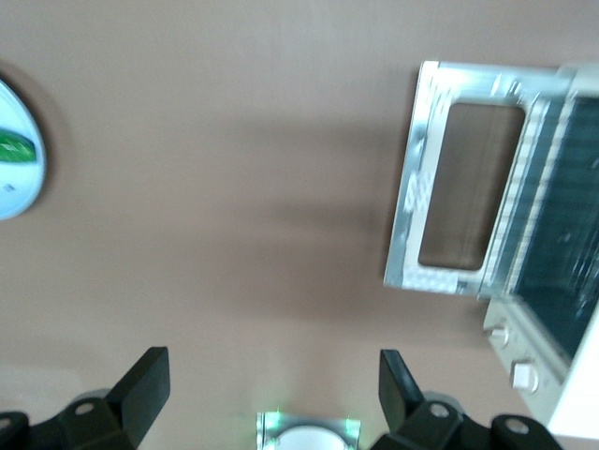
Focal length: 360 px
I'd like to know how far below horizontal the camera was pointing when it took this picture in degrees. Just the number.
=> 67
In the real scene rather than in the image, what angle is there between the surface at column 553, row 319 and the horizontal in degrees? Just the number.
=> 86
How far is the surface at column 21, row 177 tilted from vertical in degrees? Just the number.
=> 82
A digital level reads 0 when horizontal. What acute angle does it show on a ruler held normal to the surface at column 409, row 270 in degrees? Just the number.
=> 89
